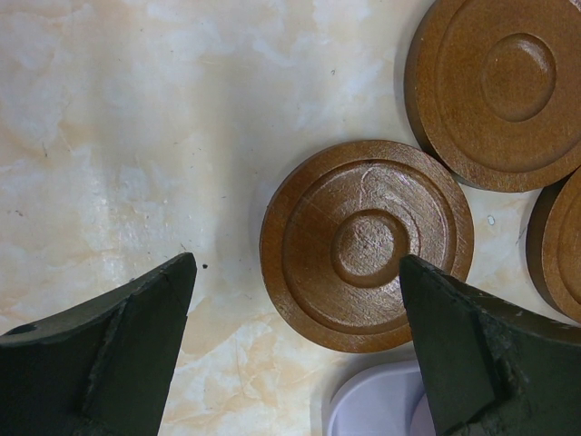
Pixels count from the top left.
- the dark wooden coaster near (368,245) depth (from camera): 18.0 centimeters
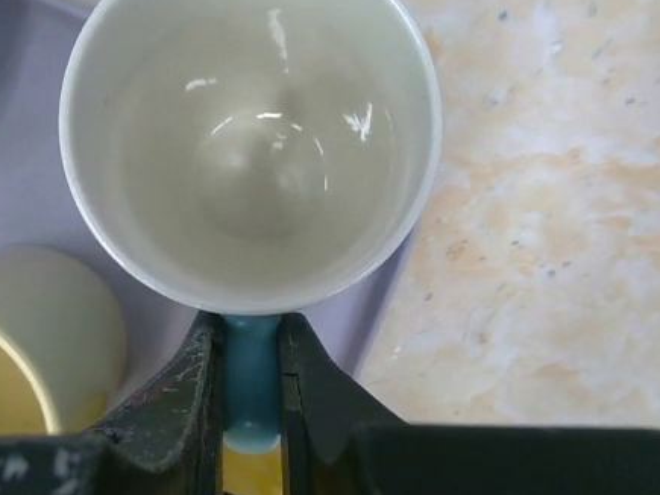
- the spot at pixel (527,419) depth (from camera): 27.0 centimeters
